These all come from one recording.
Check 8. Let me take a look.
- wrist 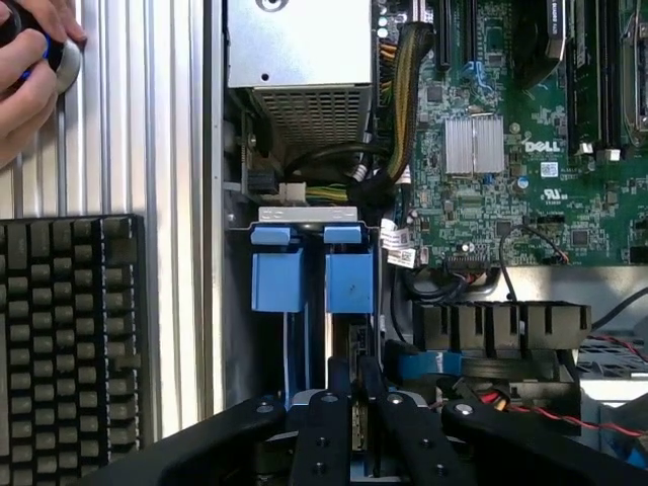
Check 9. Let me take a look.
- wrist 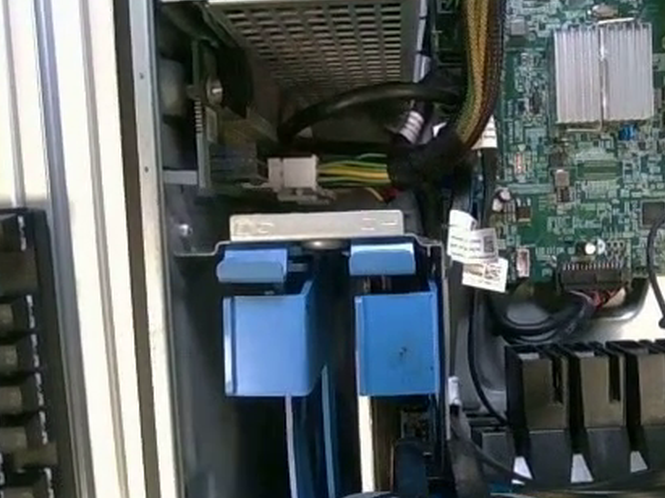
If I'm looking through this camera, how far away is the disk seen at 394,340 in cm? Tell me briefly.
It's roughly 16.4 cm from the lens.
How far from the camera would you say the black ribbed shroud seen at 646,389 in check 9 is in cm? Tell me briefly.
21.7 cm, roughly.
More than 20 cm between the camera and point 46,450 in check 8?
Yes
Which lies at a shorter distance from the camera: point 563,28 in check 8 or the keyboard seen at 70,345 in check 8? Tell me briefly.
point 563,28 in check 8
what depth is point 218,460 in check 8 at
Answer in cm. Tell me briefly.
Looks like 8.8 cm.
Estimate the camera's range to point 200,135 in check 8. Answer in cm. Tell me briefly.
Depth: 34.8 cm.
